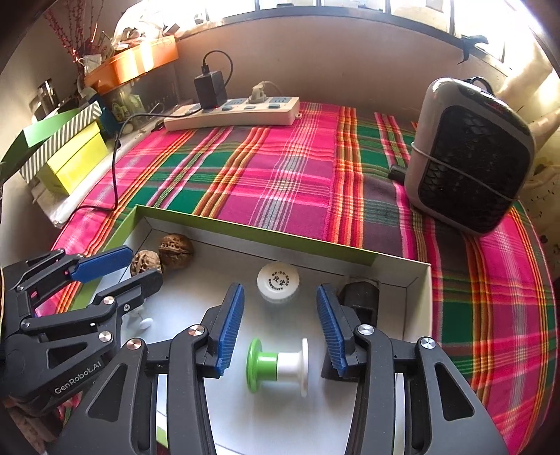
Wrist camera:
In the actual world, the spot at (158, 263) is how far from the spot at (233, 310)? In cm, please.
8.4
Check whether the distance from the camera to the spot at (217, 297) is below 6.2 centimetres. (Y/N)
N
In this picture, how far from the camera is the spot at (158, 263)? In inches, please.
5.6
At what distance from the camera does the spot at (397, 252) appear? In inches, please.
6.1
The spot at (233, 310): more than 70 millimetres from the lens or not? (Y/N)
Y
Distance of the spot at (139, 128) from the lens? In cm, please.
40.3
